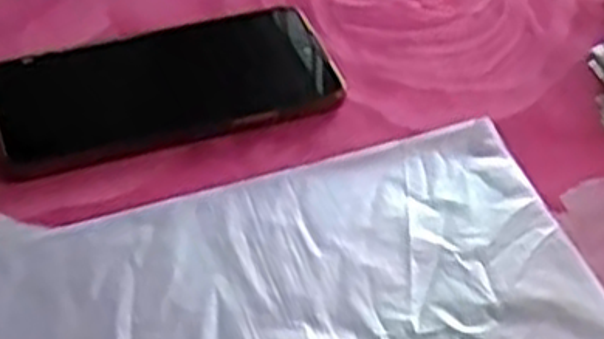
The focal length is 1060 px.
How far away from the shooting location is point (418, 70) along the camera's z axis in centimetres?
52.4

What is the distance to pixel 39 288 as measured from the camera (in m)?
0.43

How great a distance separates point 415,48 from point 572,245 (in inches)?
5.43

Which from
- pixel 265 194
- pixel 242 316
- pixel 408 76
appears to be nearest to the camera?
pixel 242 316

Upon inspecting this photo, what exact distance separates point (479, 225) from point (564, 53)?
12.5 cm

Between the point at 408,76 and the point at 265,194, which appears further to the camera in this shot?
the point at 408,76

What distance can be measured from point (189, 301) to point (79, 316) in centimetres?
4.3

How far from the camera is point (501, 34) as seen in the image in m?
0.55

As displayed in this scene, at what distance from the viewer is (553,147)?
49.6cm

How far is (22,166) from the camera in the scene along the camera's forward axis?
464mm

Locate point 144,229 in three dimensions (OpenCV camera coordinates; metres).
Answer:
(-0.066, 0.025, 0.449)

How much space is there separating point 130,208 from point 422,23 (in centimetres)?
19.1

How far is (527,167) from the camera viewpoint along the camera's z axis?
1.590ft

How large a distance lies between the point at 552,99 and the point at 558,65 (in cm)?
2.4

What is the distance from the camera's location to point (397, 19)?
55.3 cm

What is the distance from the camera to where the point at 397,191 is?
0.47 metres

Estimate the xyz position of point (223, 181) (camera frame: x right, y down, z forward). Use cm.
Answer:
(-3.4, 0.5, 47.0)

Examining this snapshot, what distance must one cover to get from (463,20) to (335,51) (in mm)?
77

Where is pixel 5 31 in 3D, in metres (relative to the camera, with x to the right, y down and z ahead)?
(-0.144, -0.067, 0.513)

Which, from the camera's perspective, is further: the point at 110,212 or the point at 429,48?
the point at 429,48

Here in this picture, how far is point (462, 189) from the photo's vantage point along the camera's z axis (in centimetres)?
47.7

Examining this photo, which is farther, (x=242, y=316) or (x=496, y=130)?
(x=496, y=130)

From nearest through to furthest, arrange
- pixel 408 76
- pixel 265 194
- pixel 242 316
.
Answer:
pixel 242 316, pixel 265 194, pixel 408 76
